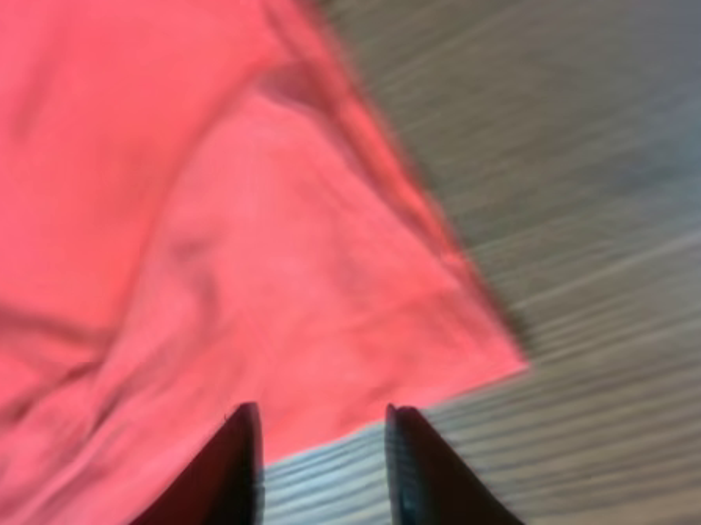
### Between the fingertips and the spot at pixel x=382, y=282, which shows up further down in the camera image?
the fingertips

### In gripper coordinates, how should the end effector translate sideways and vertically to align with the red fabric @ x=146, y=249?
left by 80 millimeters / down by 21 millimeters

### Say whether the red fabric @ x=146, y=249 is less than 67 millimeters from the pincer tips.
no

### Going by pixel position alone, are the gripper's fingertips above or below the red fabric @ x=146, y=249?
below

